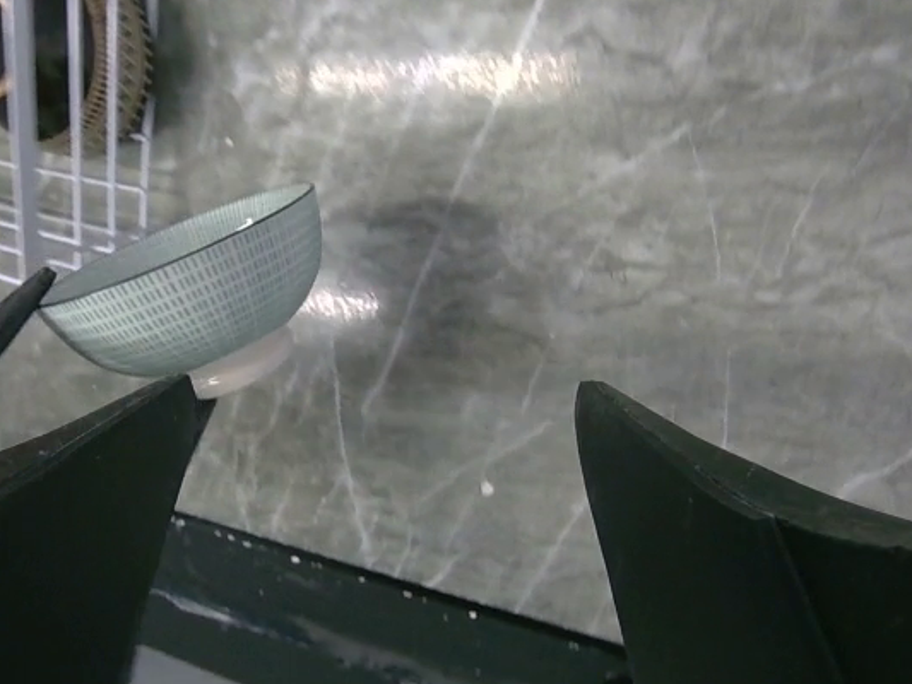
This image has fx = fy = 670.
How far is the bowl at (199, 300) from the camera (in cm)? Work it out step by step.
Actual size ≈ 8.5 cm
Edge pixels: (83, 355), (318, 261)
Size in the image = sqrt((318 - 83)^2 + (355 - 261)^2) = 253 px
Distance = focal length * actual size / size in the image = 670 * 8.5 / 253 = 22.5 cm
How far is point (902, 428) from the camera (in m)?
0.279
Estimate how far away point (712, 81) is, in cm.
28.1
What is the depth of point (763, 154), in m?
0.279
